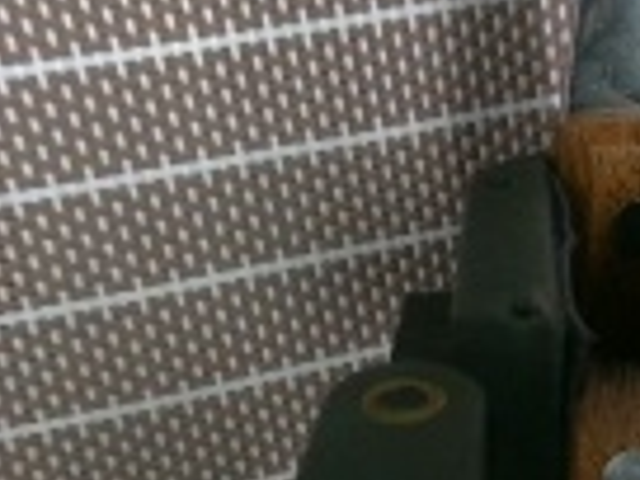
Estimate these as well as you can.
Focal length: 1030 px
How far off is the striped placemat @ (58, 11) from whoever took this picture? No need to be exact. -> 11 centimetres, roughly.
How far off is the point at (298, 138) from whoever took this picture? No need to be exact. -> 11 centimetres, roughly.
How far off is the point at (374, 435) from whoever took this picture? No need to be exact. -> 7 centimetres, roughly.
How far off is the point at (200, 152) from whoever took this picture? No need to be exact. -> 11 centimetres, roughly.
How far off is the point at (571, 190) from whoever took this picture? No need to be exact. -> 9 centimetres, roughly.
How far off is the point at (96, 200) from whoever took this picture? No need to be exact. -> 11 centimetres, roughly.
